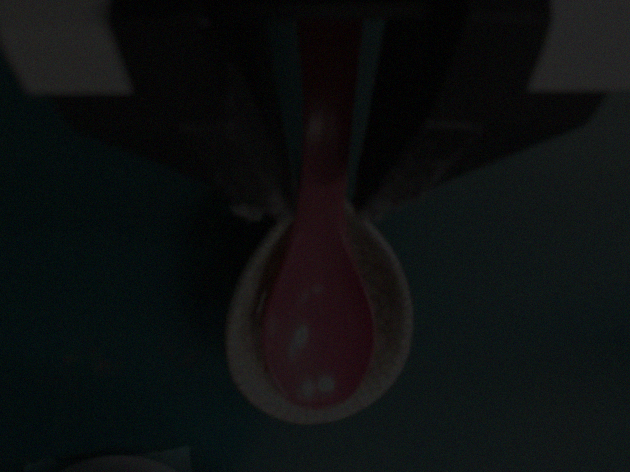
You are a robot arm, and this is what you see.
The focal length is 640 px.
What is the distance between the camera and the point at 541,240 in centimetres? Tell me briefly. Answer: 24.5 cm or so.
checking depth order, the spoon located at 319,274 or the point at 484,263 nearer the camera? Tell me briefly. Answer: The spoon located at 319,274.
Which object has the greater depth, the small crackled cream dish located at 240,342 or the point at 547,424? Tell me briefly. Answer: The point at 547,424 sits farther back.
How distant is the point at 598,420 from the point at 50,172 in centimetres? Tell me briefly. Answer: Roughly 26.4 cm.
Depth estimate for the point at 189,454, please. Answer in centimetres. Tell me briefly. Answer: Around 27.6 cm.
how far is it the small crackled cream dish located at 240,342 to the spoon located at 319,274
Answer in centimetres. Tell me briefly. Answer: approx 3.6 cm
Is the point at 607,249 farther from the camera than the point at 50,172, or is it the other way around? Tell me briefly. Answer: It's the point at 607,249.
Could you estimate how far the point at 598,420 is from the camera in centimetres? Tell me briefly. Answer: Approximately 30.4 cm.
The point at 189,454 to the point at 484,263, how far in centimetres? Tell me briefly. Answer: roughly 14.9 cm
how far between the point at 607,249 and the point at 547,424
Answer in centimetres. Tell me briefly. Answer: My estimate is 9.7 cm.
